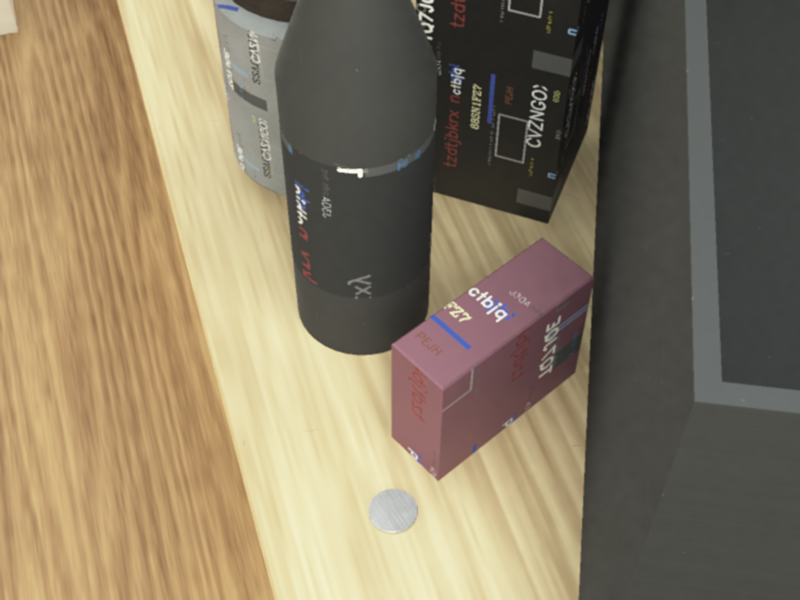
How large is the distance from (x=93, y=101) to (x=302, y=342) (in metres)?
1.191

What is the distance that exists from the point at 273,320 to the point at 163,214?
3.248ft

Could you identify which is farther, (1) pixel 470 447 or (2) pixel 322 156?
(1) pixel 470 447

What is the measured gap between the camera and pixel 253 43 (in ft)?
1.685

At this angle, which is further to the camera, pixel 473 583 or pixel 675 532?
pixel 473 583

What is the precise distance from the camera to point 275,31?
1.659 ft

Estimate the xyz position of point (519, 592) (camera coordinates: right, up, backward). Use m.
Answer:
(0.046, -0.112, -0.457)

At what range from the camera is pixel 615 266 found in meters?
0.452

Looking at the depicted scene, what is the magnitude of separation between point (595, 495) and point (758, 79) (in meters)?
0.306

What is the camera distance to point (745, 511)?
0.911 feet

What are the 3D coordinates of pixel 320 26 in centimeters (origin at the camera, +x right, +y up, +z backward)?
(-2.7, 9.3, -40.6)

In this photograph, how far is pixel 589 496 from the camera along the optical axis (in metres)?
0.456

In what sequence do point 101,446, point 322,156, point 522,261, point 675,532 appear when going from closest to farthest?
1. point 675,532
2. point 322,156
3. point 522,261
4. point 101,446

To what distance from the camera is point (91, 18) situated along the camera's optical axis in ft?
5.706

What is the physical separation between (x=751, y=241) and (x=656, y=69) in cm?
20.6

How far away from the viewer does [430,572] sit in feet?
1.516

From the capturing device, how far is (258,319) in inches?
21.27

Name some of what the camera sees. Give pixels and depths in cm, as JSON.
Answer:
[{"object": "box", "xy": [488, 357], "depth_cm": 44.7}]
